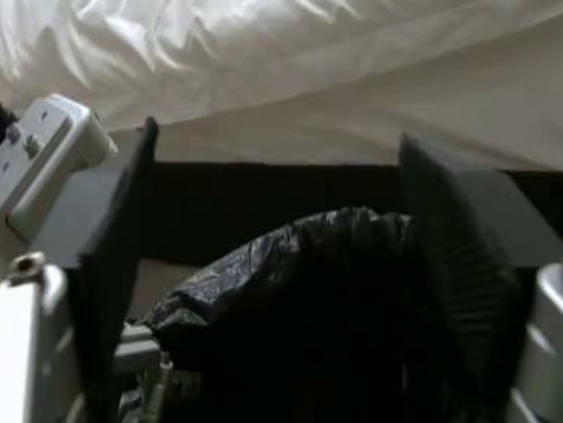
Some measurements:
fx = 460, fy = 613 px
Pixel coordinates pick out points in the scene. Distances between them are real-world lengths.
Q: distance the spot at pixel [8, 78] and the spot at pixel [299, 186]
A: approx 0.466 meters
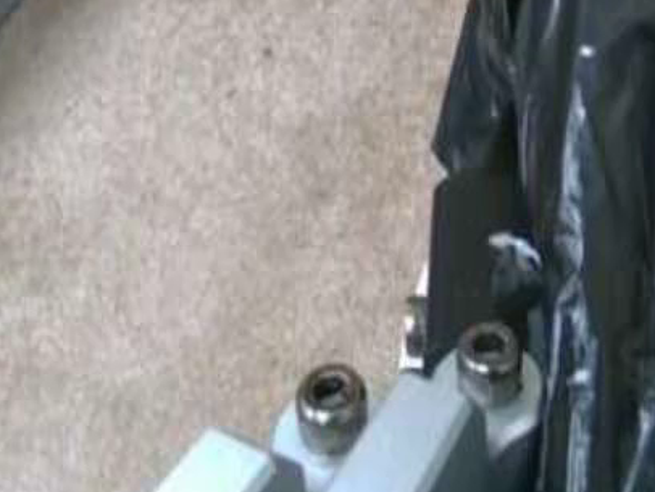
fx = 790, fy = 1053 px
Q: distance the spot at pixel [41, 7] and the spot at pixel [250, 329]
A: approx 0.322 meters
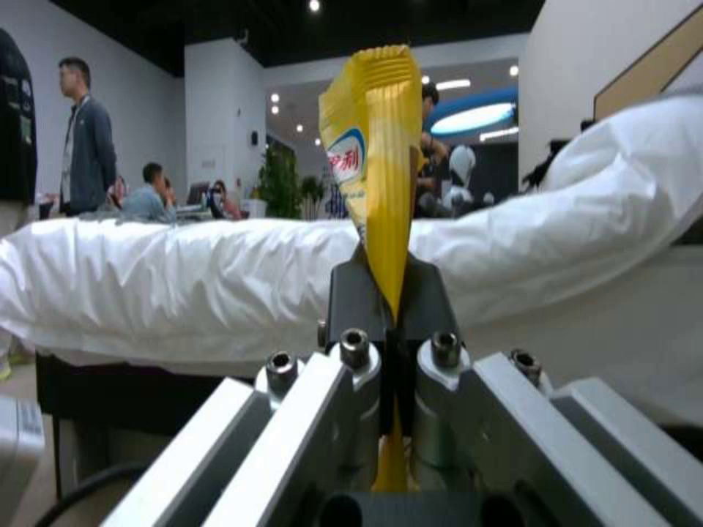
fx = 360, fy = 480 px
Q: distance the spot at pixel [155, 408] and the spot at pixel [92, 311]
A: approx 0.228 meters
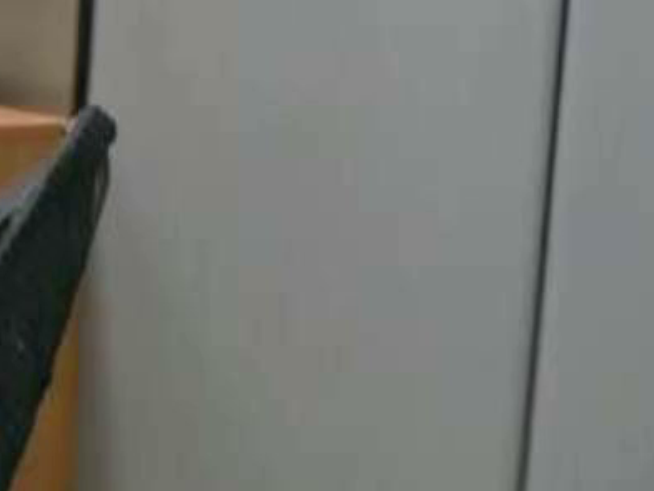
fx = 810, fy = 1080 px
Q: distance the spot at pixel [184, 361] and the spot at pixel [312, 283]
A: approx 0.184 meters
